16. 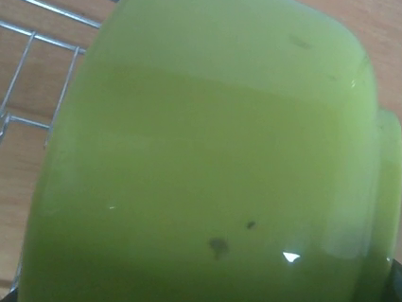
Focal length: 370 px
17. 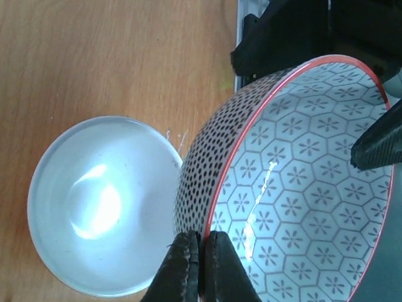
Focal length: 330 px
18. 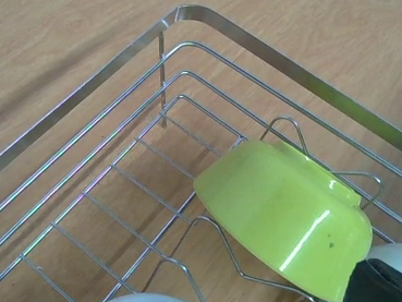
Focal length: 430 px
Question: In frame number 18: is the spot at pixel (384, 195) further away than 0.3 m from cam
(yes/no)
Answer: Yes

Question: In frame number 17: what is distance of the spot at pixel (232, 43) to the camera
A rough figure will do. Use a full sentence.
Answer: The spot at pixel (232, 43) has a depth from the camera of 0.42 m.

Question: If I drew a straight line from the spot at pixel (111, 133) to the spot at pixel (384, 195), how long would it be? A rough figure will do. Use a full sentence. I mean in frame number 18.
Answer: The spot at pixel (384, 195) lies at a distance from the spot at pixel (111, 133) of about 0.24 m.

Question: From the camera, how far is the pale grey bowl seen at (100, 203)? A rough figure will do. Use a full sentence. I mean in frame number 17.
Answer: The depth of the pale grey bowl seen at (100, 203) is 0.26 m.

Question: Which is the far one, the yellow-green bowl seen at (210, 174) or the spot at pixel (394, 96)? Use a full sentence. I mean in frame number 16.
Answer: From the camera's viewpoint, the farther of the yellow-green bowl seen at (210, 174) and the spot at pixel (394, 96) is the spot at pixel (394, 96).

